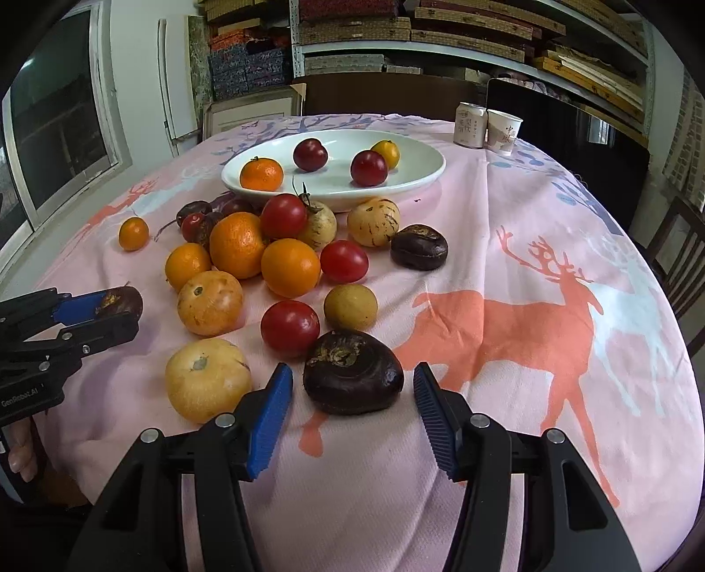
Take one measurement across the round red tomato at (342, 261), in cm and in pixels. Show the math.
Real span ≈ 3.0 cm
Edge pixels: (320, 261), (368, 261)
Apparent span = 368 - 320 = 48 px
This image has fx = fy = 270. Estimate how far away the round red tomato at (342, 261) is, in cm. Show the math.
Distance = focal length × real span / apparent span = 270 × 3.0 / 48 = 16.9 cm
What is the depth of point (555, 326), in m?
0.140
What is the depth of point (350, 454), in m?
0.100
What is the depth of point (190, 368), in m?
0.100
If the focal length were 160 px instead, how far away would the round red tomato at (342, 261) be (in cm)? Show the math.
Distance = focal length × real span / apparent span = 160 × 3.0 / 48 = 10.0 cm
